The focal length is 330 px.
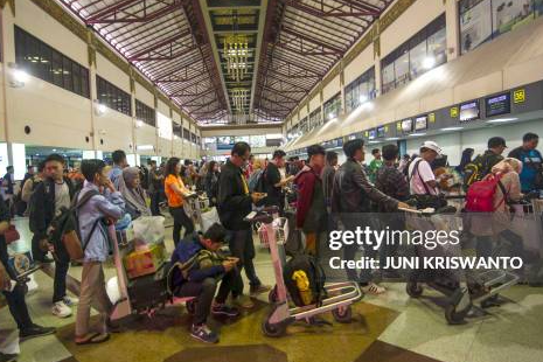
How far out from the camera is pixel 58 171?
353 centimetres

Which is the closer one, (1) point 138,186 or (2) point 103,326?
(2) point 103,326

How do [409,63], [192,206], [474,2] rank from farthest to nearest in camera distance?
[409,63] → [474,2] → [192,206]

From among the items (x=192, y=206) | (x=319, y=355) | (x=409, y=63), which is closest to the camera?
(x=319, y=355)

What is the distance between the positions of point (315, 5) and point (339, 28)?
231 centimetres

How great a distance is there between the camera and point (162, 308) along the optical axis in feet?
11.2

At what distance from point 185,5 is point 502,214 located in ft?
49.5

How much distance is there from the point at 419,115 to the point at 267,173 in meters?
6.36

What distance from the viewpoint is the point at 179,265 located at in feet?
9.79

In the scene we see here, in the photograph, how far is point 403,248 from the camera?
3.87 meters

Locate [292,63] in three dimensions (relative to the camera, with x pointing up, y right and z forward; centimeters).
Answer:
(834, 142, 2286)

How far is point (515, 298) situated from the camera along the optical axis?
3612mm

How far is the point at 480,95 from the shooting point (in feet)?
23.3

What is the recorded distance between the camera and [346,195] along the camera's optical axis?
3875mm

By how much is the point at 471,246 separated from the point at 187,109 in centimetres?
3611

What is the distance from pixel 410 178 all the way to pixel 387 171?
336 mm

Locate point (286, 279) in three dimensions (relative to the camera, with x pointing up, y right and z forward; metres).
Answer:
(-0.89, 0.13, 3.00)

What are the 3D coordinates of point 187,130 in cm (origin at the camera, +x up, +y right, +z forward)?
(586, -969, 3646)

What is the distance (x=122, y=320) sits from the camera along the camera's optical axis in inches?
128

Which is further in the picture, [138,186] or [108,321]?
[138,186]

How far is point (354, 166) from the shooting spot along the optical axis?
3.78 m

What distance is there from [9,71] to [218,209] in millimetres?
8966

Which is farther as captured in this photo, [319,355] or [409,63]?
[409,63]
